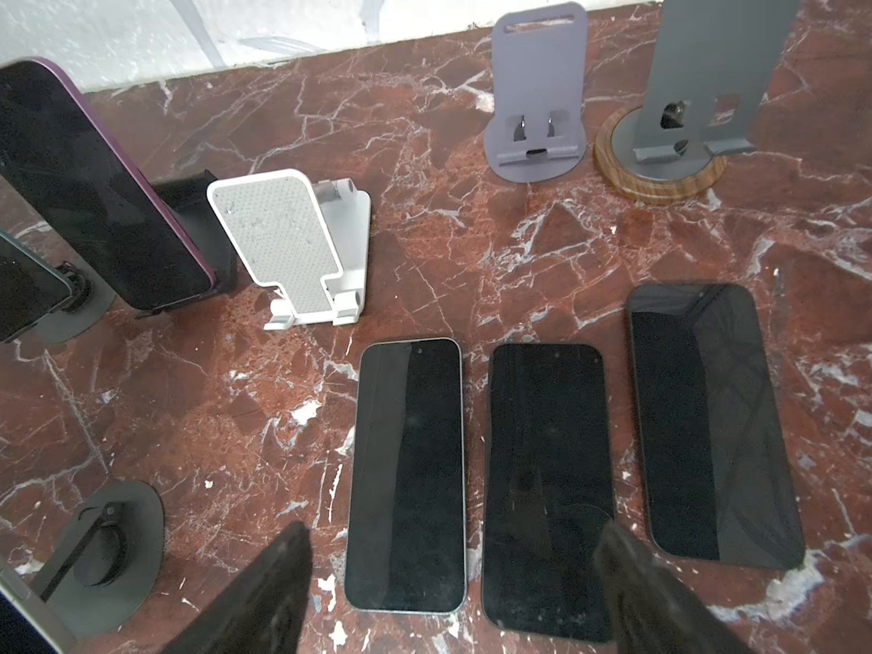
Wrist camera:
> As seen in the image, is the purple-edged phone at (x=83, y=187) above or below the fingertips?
above
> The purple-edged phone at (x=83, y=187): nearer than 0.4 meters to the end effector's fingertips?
yep
